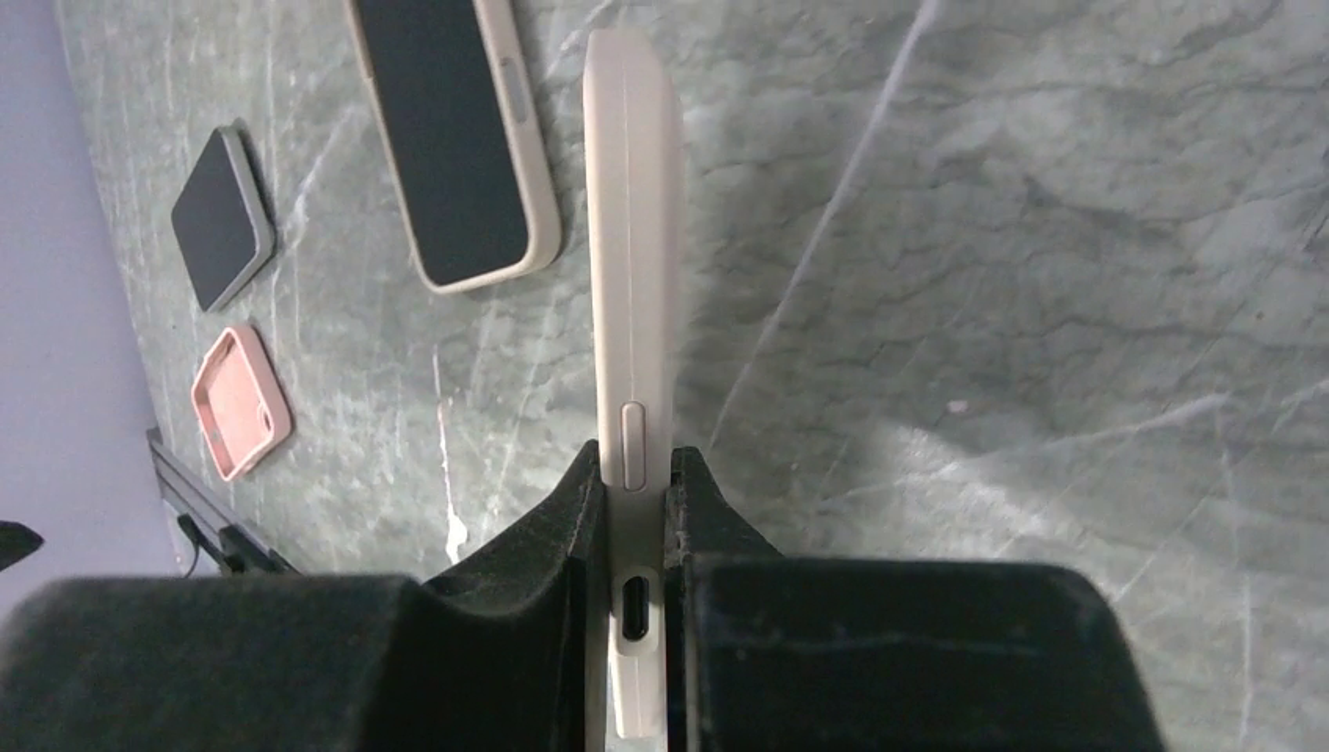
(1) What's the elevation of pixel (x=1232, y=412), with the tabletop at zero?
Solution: 0.0 cm.
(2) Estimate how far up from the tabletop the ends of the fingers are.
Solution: 4.7 cm.
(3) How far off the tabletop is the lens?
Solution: 14.9 cm.
